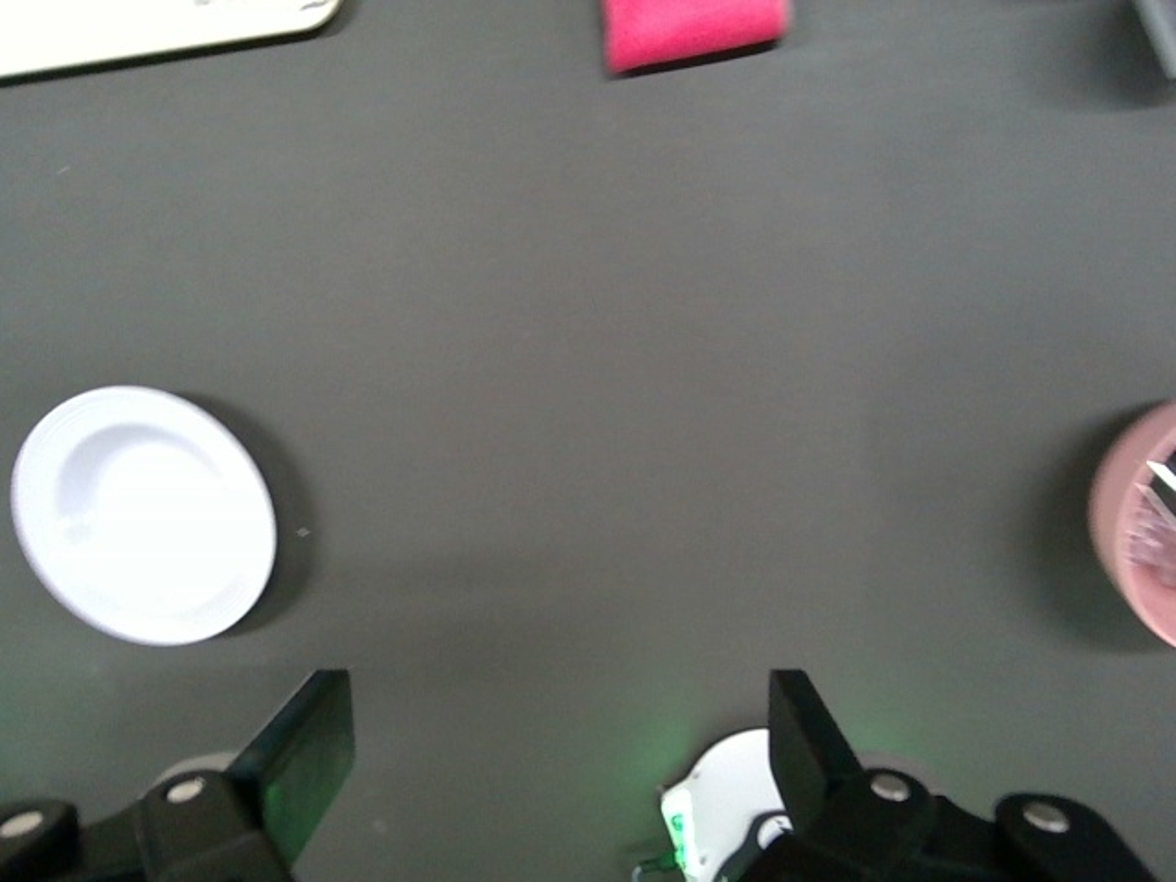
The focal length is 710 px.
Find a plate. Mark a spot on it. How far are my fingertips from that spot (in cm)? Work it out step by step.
Where the fingertips would meet: at (546, 702), depth ≈ 16.4 cm
Plate: at (140, 500), depth ≈ 59.8 cm
Ahead = object depth - fingertip depth = 59.8 - 16.4 = 43.4 cm
Right of the fingertips ≈ -37.3 cm
Down from the fingertips ≈ -1.1 cm
Total distance = √(ahead² + right² + down²) = √(43.4² + (-37.3)² + (-1.1)²) = 57.2 cm
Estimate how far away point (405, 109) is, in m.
0.515
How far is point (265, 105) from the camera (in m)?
0.523
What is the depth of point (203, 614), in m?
0.596
